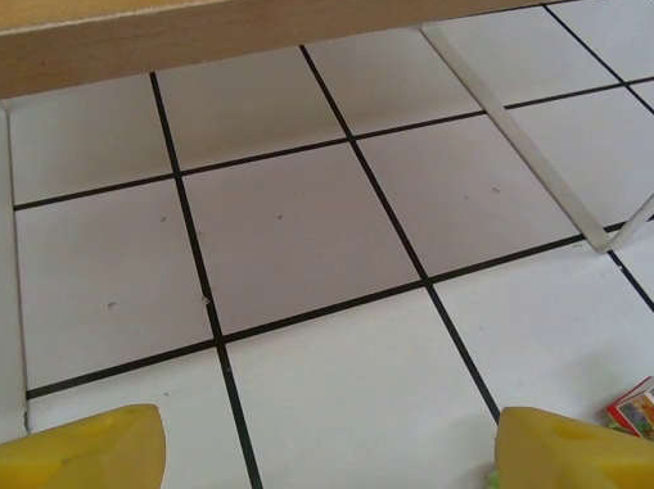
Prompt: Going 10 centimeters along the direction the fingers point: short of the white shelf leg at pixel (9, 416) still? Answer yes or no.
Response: no

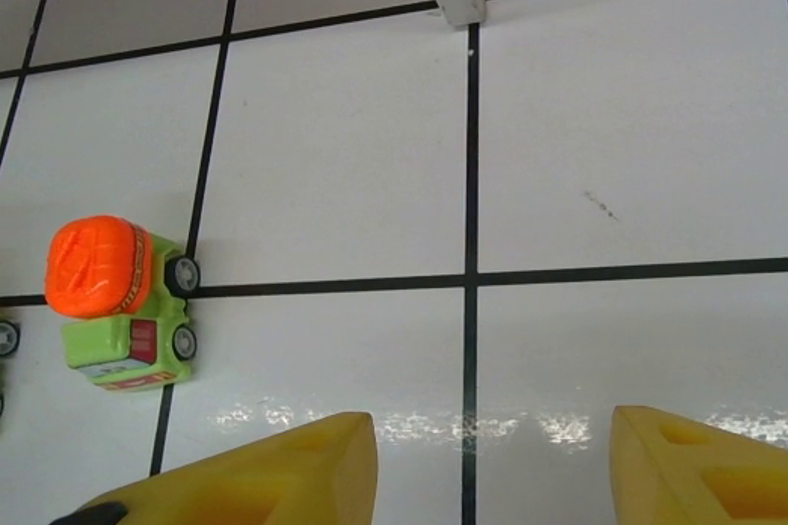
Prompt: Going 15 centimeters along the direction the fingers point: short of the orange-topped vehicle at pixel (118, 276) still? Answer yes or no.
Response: no

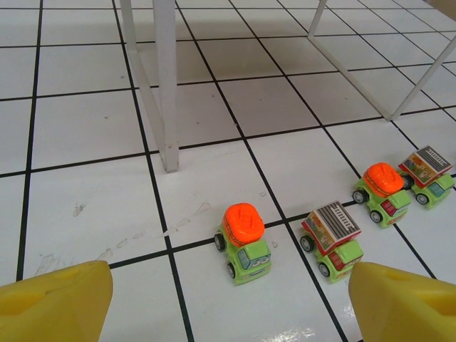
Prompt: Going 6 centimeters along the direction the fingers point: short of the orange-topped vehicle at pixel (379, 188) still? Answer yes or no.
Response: yes

